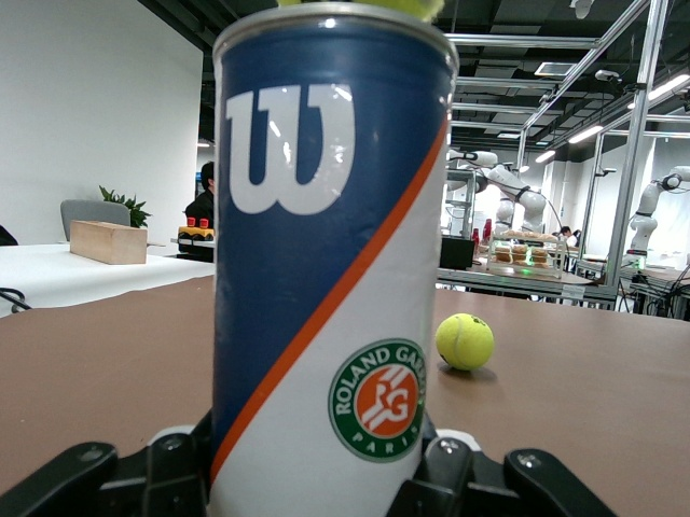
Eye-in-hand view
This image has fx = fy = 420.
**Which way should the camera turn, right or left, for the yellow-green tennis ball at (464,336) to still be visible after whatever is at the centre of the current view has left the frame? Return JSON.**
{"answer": "right"}

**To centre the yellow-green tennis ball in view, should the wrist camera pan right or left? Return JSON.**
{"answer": "right"}

